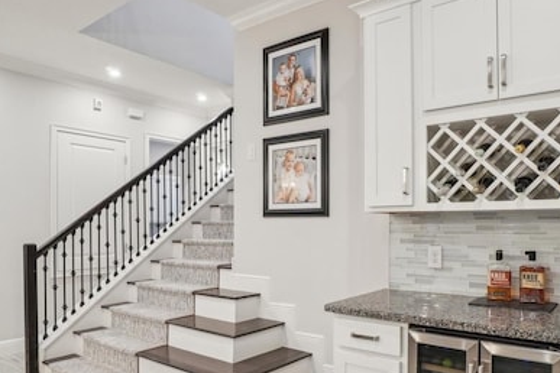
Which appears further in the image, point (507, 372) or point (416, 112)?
point (416, 112)

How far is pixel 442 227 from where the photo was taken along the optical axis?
240 centimetres

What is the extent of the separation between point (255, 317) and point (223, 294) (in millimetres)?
319

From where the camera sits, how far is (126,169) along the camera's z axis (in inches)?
230

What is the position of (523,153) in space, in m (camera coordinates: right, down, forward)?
(1.10, -0.14, 1.94)

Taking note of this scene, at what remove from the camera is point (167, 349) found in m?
3.27

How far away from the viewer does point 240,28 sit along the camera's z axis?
3.89 m

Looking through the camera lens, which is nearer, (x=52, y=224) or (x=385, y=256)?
(x=385, y=256)

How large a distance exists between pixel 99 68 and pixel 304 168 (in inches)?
120

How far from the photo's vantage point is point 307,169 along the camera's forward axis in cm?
328

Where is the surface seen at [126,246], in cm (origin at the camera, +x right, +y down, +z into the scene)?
(-187, 76, 552)

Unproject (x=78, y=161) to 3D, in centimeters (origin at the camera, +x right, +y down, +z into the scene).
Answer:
(-233, -27, 540)

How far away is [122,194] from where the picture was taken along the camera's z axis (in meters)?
4.51

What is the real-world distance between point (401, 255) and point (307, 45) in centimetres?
174

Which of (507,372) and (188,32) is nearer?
(507,372)

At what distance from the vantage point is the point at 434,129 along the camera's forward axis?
2.24 meters

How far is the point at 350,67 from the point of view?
3.10 meters

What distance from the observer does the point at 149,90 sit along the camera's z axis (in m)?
5.93

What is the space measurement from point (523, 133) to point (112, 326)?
145 inches

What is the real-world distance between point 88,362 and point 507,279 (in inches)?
130

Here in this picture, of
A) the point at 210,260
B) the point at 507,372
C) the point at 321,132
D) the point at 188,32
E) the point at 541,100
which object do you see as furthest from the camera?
the point at 188,32

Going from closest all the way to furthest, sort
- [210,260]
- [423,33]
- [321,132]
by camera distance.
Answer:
[423,33] < [321,132] < [210,260]

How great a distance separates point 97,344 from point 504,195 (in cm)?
327
